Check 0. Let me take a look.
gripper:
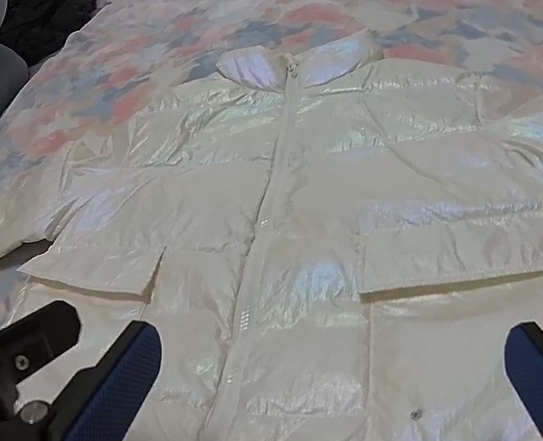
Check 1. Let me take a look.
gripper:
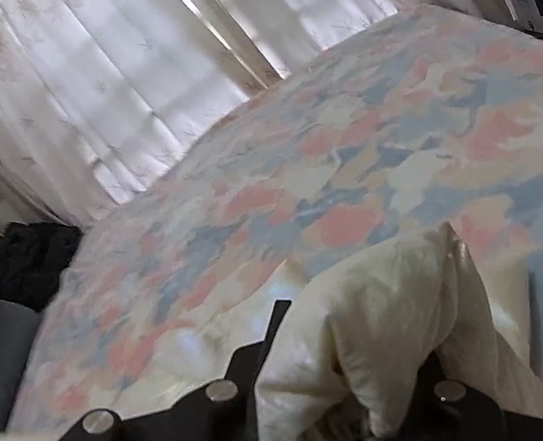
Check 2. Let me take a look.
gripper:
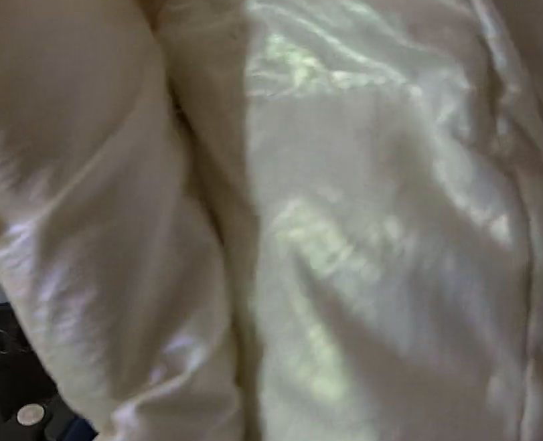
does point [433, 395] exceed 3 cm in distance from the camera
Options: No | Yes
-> Yes
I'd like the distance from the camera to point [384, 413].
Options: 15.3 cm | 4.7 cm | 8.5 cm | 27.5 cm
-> 4.7 cm
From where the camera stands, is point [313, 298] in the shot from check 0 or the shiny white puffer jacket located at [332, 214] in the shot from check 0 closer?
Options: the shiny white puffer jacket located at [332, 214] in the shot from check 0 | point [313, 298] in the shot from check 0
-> point [313, 298] in the shot from check 0
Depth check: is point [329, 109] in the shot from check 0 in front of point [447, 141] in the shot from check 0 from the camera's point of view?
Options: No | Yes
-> No
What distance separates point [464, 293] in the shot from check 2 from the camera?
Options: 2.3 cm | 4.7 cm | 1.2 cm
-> 4.7 cm
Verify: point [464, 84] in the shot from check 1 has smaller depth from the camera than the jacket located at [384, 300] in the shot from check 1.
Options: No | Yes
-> No
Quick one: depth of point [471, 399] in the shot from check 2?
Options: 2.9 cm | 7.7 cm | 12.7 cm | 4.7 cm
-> 4.7 cm
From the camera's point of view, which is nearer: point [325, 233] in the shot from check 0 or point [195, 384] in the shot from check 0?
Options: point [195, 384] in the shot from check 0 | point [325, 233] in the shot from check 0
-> point [195, 384] in the shot from check 0
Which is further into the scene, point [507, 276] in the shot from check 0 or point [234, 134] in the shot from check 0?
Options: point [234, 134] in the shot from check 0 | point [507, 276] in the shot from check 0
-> point [234, 134] in the shot from check 0
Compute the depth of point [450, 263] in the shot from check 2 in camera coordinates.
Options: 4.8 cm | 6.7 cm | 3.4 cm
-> 4.8 cm
